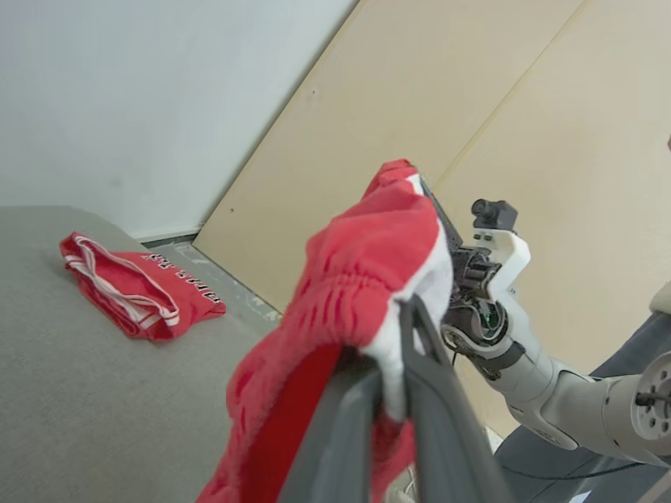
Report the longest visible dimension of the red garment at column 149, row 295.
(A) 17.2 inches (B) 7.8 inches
B
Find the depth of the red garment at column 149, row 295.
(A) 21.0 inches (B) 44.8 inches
A
